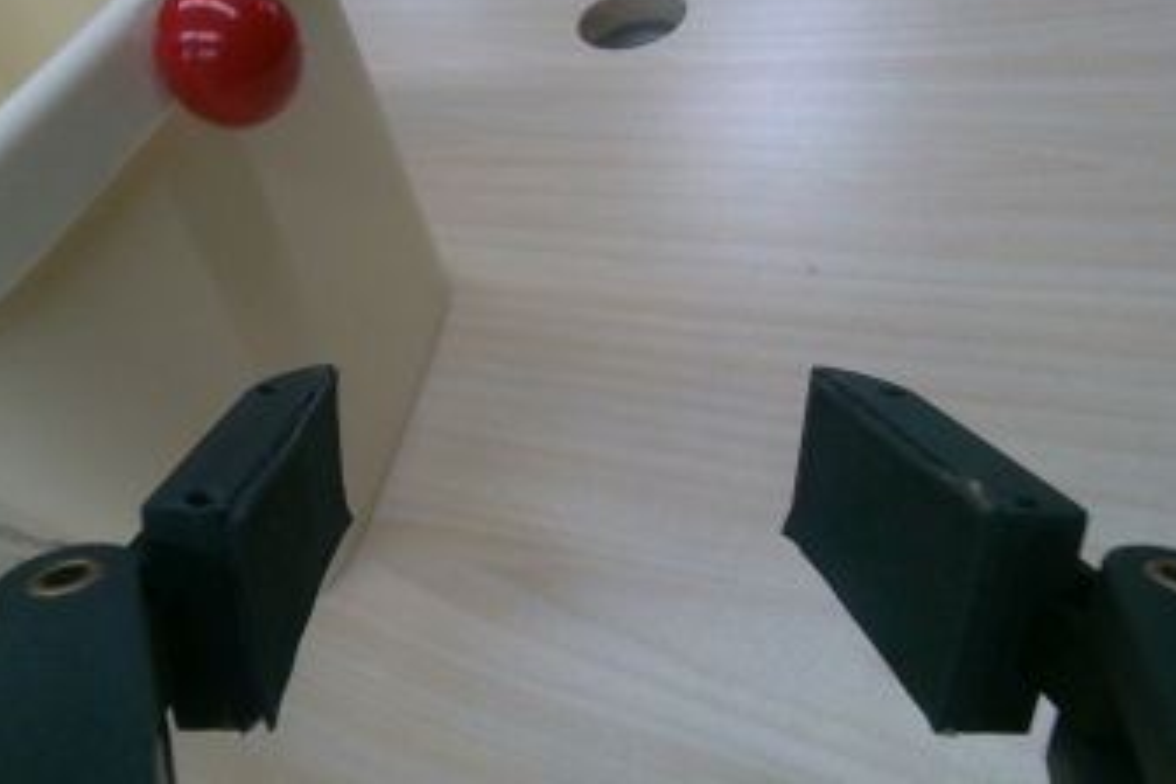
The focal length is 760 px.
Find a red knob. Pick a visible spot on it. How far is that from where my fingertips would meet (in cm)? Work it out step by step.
Where the fingertips would meet: at (559, 408), depth ≈ 11.2 cm
Red knob: at (229, 54), depth ≈ 12.9 cm
Forward = object depth - fingertip depth = 12.9 - 11.2 = 1.7 cm
Right of the fingertips ≈ -5.5 cm
Down from the fingertips ≈ -5.9 cm
Total distance = √(forward² + right² + down²) = √(1.7² + (-5.5)² + (-5.9)²) = 8.2 cm
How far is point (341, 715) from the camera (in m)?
0.202
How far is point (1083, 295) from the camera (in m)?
0.214
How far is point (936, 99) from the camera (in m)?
0.271
